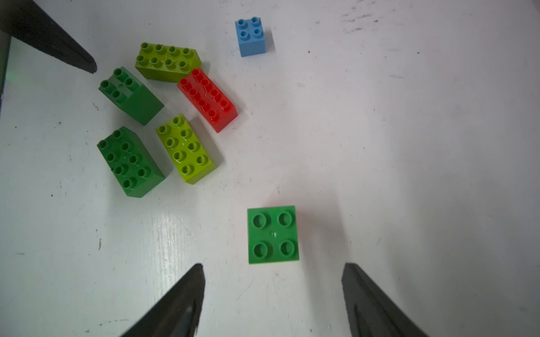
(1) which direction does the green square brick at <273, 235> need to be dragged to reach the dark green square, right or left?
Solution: left
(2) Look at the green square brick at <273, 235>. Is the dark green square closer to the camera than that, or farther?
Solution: farther
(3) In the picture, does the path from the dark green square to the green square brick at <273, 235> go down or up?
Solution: down
